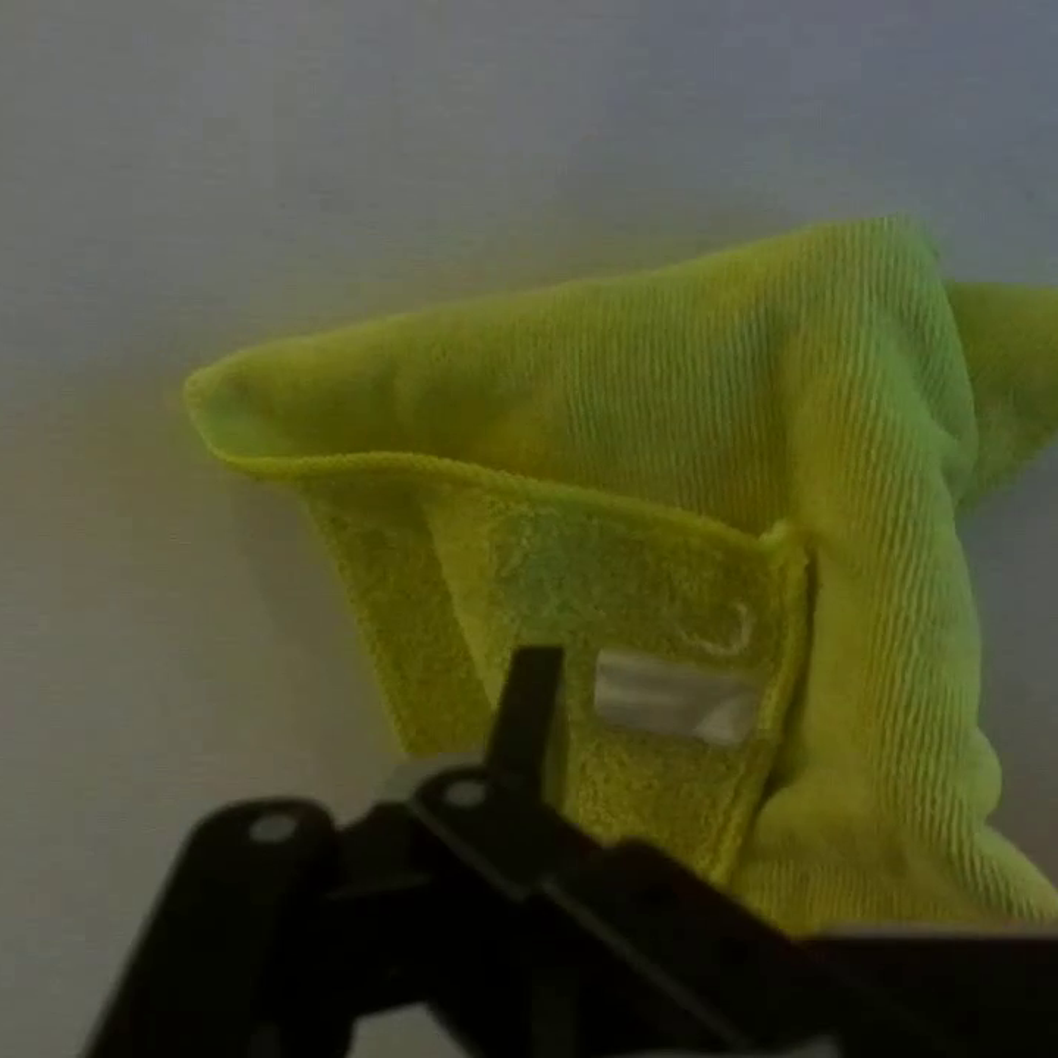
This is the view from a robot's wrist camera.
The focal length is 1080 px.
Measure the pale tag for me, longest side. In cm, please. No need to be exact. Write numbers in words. Four centimetres.
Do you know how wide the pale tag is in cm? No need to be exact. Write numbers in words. Two centimetres.
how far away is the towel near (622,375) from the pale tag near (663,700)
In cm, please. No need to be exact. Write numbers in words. Eight centimetres.
